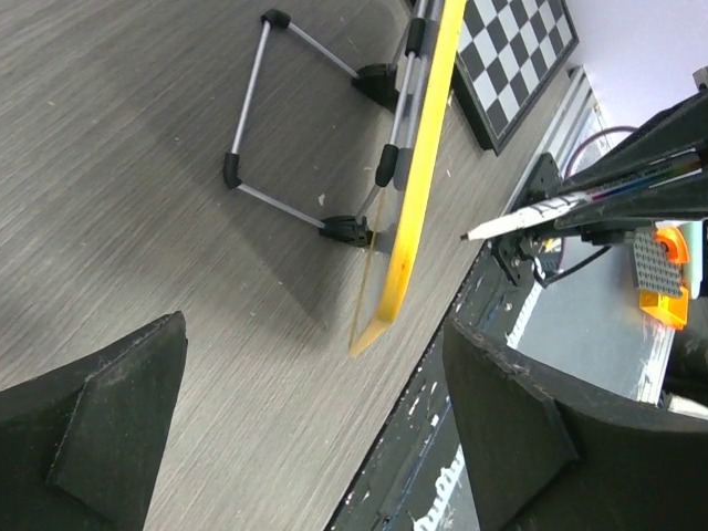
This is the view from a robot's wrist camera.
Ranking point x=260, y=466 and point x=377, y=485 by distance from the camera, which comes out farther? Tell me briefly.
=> Of point x=260, y=466 and point x=377, y=485, the more remote from the camera is point x=377, y=485.
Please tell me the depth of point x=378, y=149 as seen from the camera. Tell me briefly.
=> Along the camera's viewing axis, point x=378, y=149 is 0.46 metres out.
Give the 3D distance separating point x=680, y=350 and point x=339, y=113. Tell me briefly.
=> The distance of point x=680, y=350 from point x=339, y=113 is about 3.29 metres.
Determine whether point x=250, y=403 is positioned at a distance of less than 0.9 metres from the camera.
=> Yes
